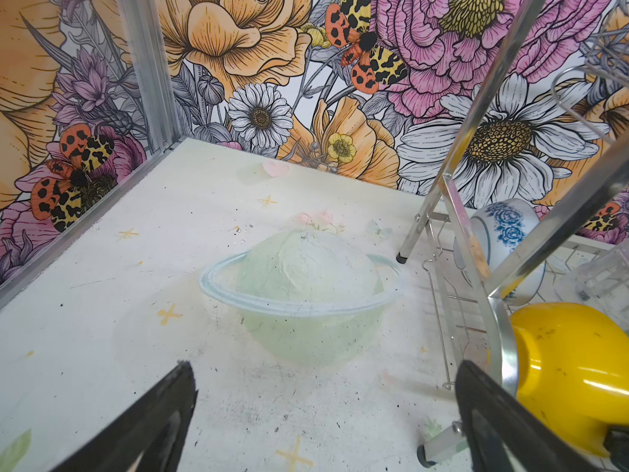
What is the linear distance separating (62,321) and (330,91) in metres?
0.47

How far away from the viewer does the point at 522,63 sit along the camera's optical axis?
38.7cm

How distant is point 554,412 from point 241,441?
250mm

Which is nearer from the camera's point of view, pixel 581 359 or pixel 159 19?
pixel 581 359

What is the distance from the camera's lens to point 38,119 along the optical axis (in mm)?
336

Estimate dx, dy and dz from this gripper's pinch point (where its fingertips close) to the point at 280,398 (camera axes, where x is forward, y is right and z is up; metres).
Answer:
(0.170, -0.037, -0.100)

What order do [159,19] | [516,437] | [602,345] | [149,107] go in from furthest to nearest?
[149,107]
[159,19]
[602,345]
[516,437]

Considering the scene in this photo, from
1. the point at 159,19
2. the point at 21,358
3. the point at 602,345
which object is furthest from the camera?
the point at 159,19

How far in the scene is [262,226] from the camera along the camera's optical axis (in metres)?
0.41

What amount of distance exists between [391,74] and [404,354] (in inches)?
15.86

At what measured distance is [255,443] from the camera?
24.0 cm

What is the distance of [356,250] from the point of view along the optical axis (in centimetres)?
41.0

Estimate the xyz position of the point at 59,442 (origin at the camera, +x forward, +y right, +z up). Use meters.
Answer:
(0.225, -0.201, -0.153)

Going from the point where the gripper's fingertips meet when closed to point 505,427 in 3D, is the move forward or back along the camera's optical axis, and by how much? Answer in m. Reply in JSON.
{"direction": "back", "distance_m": 0.024}

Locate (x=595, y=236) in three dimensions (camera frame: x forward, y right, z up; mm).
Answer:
(565, 632, -2)

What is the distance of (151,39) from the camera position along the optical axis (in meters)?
0.45

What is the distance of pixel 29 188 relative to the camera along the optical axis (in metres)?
0.35

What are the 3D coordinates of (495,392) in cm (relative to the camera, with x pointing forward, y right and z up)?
(7.7, 5.3, -4.3)

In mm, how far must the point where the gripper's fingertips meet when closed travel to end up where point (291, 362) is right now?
209

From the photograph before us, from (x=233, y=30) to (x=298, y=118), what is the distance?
0.16 meters

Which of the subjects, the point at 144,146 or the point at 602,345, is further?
the point at 144,146

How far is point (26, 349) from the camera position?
262 millimetres

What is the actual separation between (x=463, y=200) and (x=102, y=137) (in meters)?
0.68

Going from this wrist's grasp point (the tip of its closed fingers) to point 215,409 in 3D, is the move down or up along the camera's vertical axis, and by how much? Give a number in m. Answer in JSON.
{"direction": "down", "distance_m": 0.100}

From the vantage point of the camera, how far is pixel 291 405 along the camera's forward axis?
0.26 meters

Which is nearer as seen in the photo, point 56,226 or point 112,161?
point 56,226

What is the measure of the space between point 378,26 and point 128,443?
0.50 meters
